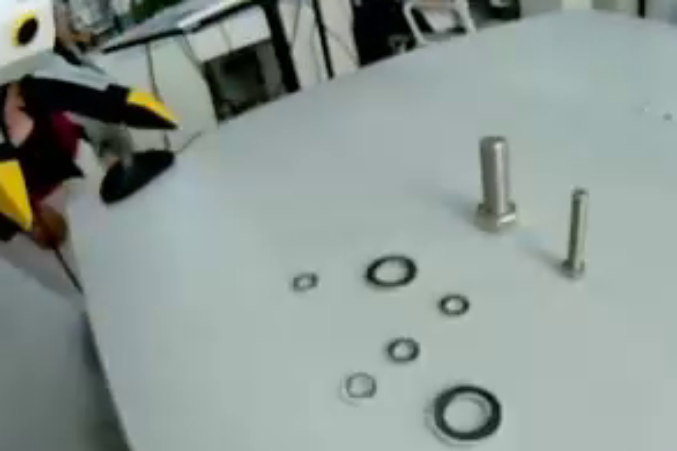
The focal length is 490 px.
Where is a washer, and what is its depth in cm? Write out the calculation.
Position in the image: (456, 394)
Edges: (430, 413), (500, 413)
Apparent size = 500 - 430 = 70 px
Physical size ≈ 3.5 cm
Distance = focal length · physical size / apparent size = 490 · 3.5 / 70 = 24.5 cm
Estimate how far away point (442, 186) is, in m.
0.404
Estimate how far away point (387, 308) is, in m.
0.304
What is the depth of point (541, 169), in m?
0.396
